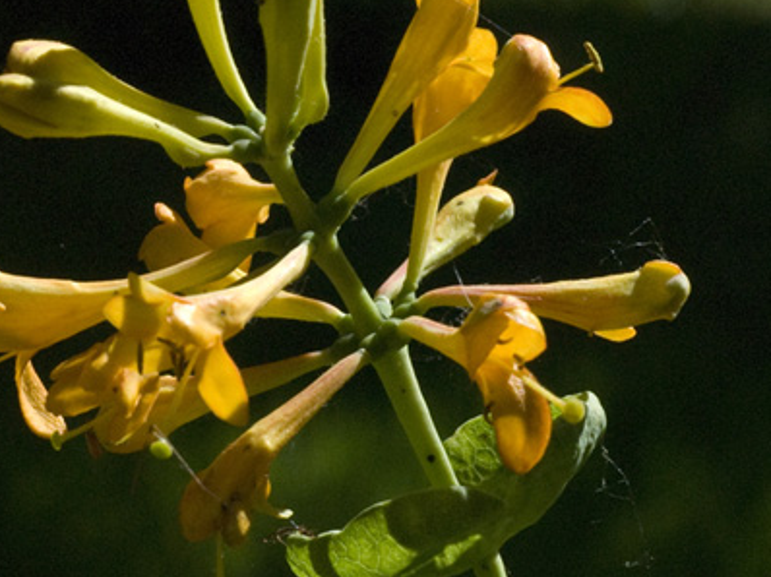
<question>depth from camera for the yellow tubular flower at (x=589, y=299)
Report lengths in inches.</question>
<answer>roughly 10.3in</answer>
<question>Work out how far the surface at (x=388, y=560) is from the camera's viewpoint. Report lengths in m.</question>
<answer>roughly 0.248m</answer>
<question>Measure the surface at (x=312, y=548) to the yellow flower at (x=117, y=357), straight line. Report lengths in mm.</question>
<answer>roughly 32mm</answer>
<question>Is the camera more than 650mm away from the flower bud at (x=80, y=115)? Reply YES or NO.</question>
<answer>NO</answer>
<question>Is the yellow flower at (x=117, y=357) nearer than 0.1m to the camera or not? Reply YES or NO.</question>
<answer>NO</answer>
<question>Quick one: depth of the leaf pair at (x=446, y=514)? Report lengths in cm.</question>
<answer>roughly 24.1cm</answer>
